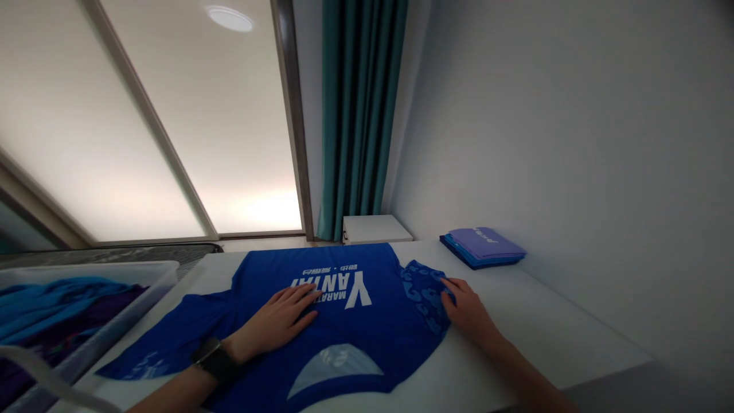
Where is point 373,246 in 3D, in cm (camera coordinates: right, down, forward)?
(2.2, 16.7, 60.3)

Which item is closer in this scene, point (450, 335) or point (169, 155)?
point (450, 335)

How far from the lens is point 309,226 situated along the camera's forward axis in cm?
165.3

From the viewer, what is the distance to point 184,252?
825 millimetres

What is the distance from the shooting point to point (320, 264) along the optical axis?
1.684 ft

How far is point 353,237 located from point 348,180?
56.0cm

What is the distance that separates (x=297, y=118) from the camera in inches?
43.43

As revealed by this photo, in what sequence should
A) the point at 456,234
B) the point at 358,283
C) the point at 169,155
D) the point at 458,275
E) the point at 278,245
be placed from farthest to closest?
the point at 278,245
the point at 169,155
the point at 456,234
the point at 458,275
the point at 358,283

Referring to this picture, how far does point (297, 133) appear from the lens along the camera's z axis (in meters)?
1.149

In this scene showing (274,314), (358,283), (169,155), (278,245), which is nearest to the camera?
(274,314)

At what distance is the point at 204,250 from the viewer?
2.714 ft

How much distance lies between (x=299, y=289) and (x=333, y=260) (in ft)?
0.486

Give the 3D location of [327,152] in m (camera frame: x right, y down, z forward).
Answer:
(-0.250, -0.481, 1.146)

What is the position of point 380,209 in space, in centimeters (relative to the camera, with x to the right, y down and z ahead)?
(11.7, 0.5, 151.4)

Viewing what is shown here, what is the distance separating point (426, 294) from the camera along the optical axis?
43.3 centimetres

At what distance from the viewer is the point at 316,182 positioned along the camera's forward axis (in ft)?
4.386

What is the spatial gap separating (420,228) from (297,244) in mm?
1381

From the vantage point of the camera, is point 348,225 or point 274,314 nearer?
point 274,314

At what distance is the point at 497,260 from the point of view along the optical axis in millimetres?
530

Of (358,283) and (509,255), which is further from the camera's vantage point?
(509,255)

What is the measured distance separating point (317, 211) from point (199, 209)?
1027mm

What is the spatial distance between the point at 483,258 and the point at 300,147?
4.178 ft

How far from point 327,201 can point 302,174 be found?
0.327m
